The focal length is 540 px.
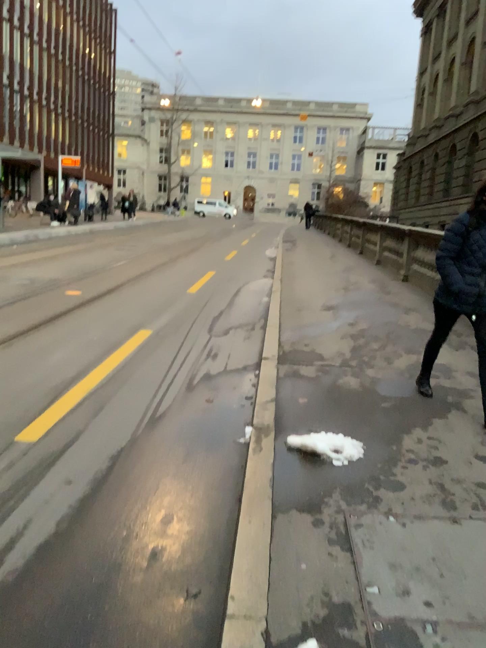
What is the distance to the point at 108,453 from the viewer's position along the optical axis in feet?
10.7

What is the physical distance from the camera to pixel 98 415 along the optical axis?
3.86m

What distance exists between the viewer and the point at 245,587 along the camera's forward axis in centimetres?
208

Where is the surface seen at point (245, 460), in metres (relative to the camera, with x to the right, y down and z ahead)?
(0.02, 0.86, 3.21)

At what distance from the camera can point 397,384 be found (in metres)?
4.48

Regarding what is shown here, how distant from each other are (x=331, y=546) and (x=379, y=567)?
216mm

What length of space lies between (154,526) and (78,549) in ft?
1.18

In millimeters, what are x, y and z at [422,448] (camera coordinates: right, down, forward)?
(1115, 809, 3326)

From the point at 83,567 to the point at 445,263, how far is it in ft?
9.54

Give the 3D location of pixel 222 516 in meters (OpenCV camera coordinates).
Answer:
(-0.10, 0.99, 2.68)

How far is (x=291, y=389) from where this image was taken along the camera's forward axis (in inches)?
172

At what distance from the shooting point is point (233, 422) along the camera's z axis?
3865 millimetres

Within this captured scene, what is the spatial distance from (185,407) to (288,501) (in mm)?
1580

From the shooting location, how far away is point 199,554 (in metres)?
2.37

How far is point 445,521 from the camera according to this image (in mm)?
2549

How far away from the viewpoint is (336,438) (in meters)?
3.44

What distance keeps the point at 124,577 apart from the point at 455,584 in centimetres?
133

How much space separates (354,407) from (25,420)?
2340 millimetres
